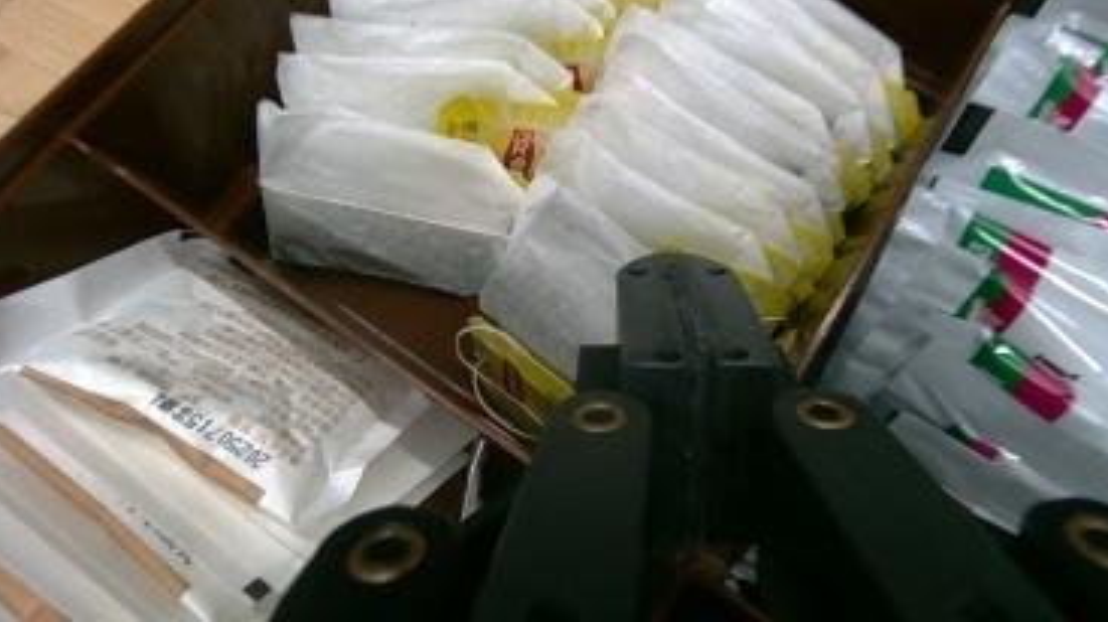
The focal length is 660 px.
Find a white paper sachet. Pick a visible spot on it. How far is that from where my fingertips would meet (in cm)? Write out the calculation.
Where the fingertips would meet: pixel (666, 297), depth ≈ 11.2 cm
White paper sachet: pixel (155, 333), depth ≈ 11.3 cm
Ahead = object depth − fingertip depth = 11.3 − 11.2 = 0.1 cm
Right of the fingertips ≈ -8.8 cm
Down from the fingertips ≈ 0.6 cm
Distance = √(ahead² + right² + down²) = √(0.1² + (-8.8)² + 0.6²) = 8.8 cm
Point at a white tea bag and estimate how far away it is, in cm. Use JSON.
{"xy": [390, 200], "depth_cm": 14.0}
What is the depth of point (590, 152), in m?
0.13
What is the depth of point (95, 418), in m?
0.11
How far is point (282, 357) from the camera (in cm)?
12.0
